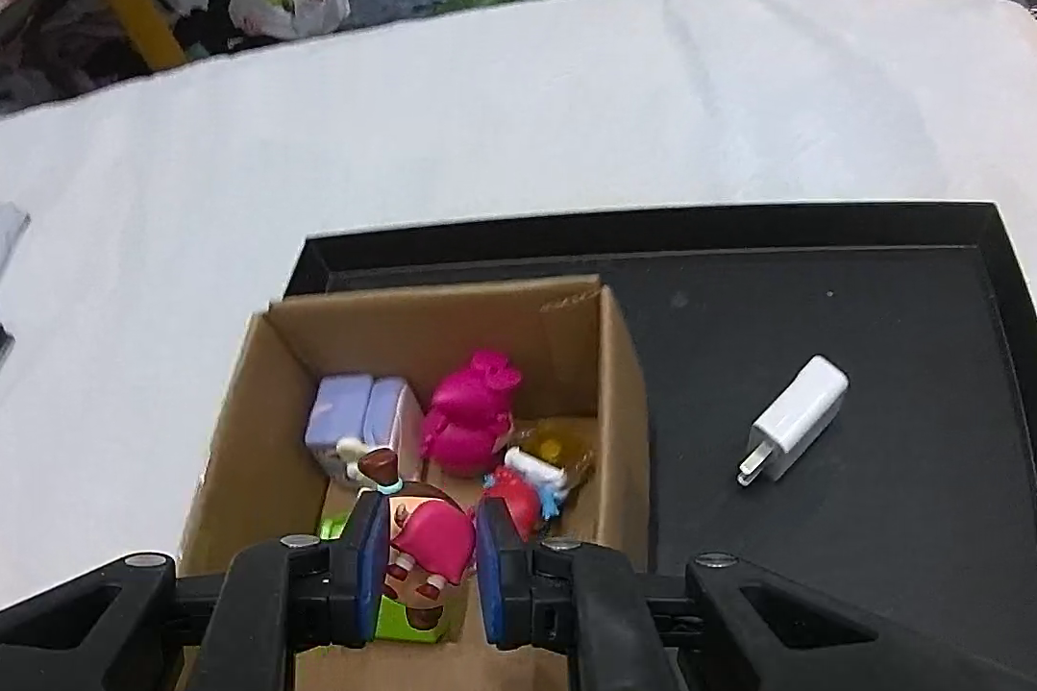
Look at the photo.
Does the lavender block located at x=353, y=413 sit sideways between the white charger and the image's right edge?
no

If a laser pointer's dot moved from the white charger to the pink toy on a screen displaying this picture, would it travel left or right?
left

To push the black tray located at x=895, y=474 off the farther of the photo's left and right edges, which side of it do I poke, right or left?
right

